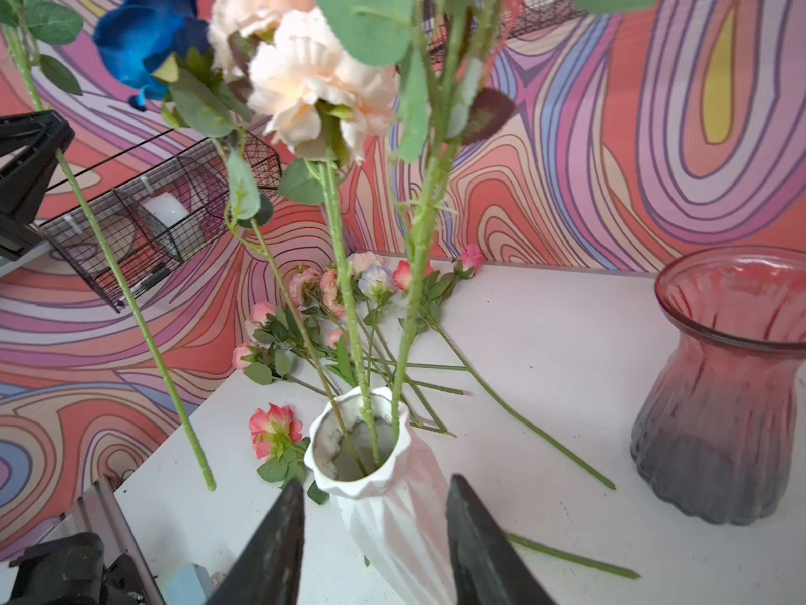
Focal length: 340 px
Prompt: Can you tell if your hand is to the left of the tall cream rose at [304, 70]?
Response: no

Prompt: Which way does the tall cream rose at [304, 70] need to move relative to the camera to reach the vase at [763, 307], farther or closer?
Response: farther

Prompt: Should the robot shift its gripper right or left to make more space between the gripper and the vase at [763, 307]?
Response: left

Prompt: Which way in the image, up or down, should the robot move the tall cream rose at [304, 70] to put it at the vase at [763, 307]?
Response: down

